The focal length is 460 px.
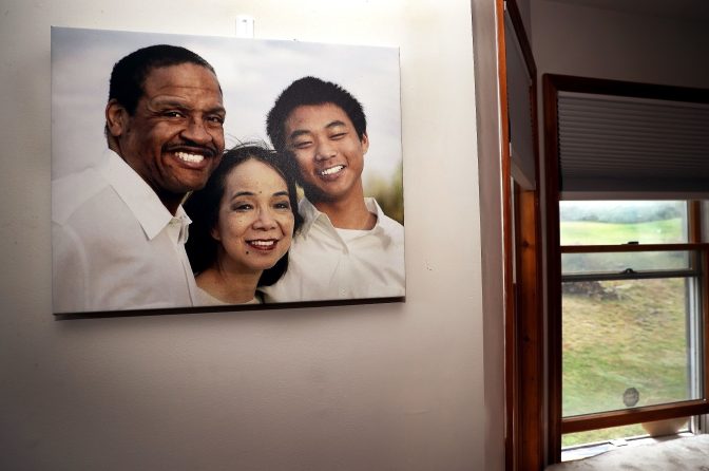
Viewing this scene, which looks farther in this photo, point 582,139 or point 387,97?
point 582,139

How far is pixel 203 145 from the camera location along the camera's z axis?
1179 millimetres

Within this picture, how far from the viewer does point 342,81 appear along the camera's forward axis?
126 centimetres

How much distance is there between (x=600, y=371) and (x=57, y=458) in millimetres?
2565

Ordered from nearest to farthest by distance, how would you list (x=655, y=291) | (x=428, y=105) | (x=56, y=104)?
(x=56, y=104) → (x=428, y=105) → (x=655, y=291)

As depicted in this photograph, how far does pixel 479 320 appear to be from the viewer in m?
1.36

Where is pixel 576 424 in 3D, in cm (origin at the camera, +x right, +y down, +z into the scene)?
(119, 101, 246)

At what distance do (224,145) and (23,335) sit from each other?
675 millimetres

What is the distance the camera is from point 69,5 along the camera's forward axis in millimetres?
1164

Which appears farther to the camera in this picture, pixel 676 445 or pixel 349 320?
pixel 676 445

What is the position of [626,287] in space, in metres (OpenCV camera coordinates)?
(1.54, 0.30, 2.60)

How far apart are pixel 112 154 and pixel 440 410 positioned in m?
1.12

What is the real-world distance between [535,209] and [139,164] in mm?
1741

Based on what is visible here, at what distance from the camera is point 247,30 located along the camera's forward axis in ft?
4.00

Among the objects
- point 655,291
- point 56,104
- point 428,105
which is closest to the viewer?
point 56,104

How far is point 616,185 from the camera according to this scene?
2.47 meters

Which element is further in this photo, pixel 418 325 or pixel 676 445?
pixel 676 445

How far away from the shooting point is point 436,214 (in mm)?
1341

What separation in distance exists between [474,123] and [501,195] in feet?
0.77

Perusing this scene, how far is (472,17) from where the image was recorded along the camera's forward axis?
1389mm

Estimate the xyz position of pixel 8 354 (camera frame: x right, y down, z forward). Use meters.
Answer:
(-0.84, 0.29, 1.11)

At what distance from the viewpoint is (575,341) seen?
253 centimetres

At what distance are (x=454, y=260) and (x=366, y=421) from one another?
52 cm
